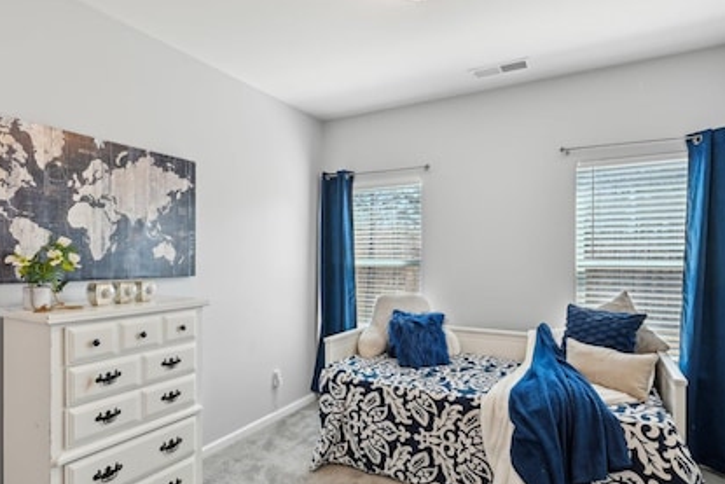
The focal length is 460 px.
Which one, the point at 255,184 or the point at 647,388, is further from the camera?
the point at 255,184

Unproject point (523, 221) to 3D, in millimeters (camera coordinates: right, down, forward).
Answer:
(1138, -144, 3497)

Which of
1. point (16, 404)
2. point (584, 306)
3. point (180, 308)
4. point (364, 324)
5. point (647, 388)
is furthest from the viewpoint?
point (364, 324)

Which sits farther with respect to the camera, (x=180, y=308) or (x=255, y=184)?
(x=255, y=184)

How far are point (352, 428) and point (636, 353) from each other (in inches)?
67.2

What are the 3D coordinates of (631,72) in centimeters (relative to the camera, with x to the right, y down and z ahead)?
(172, -110, 326)

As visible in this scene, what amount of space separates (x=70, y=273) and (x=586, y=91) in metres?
3.38

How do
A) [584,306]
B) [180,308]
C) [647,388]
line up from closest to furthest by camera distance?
[180,308] → [647,388] → [584,306]

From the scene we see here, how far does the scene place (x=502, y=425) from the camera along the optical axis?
2306 millimetres

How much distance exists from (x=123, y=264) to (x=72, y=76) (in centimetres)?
96

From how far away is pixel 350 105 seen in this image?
3904 millimetres

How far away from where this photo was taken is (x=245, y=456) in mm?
2842

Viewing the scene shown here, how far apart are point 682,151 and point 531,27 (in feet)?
4.17

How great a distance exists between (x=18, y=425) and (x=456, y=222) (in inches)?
120

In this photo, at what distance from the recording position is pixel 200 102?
2901 millimetres

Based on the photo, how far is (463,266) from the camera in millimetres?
3676

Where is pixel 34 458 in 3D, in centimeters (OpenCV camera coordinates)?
(-129, 85, 165)

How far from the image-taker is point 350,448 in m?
2.76

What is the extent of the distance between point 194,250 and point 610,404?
244 cm

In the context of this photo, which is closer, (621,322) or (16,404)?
(16,404)

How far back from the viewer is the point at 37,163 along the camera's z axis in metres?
1.94

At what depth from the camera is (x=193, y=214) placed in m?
2.79

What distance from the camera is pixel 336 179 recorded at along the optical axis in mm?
4063
